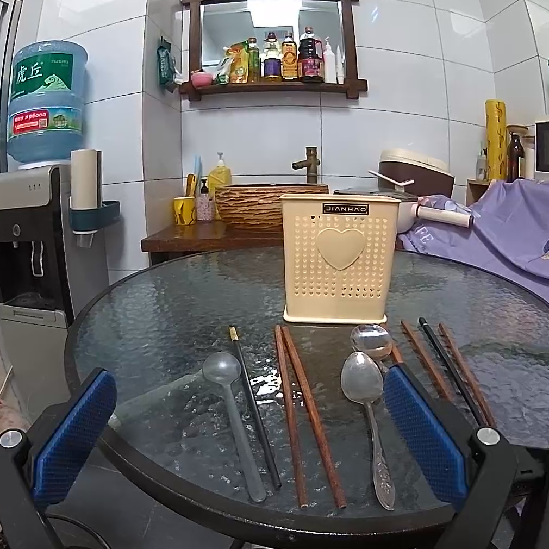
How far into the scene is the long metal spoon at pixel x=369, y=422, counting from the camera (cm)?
23.2 cm
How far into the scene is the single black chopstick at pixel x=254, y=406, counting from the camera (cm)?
26.2 cm
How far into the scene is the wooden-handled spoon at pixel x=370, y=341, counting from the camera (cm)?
32.4 cm
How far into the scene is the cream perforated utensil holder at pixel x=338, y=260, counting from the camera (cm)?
38.3 cm
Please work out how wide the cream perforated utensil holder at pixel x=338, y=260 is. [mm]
130 mm
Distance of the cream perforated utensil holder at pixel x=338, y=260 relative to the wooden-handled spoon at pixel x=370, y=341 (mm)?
106 mm
